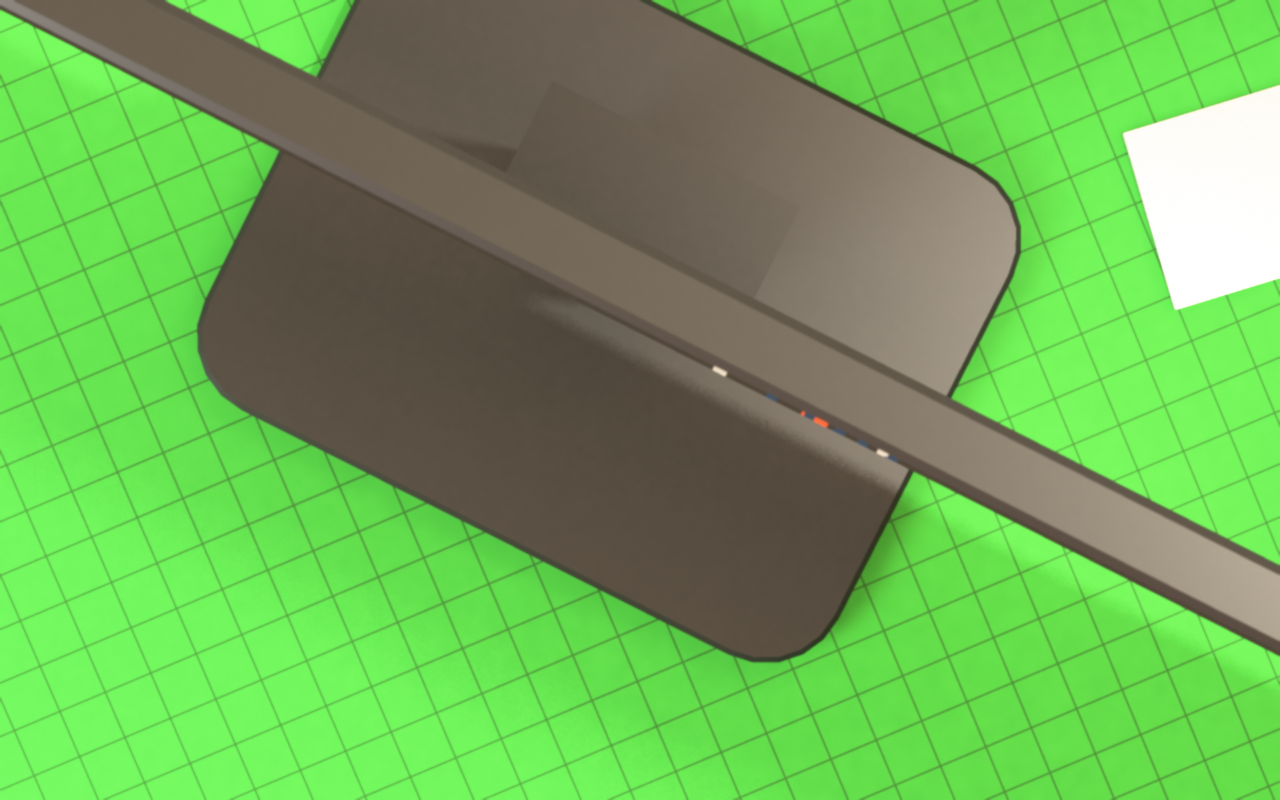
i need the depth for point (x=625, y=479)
75.4 cm

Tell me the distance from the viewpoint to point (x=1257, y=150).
76.0 cm

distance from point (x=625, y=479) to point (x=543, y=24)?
14.2 cm

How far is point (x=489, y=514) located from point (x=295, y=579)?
6.6 cm

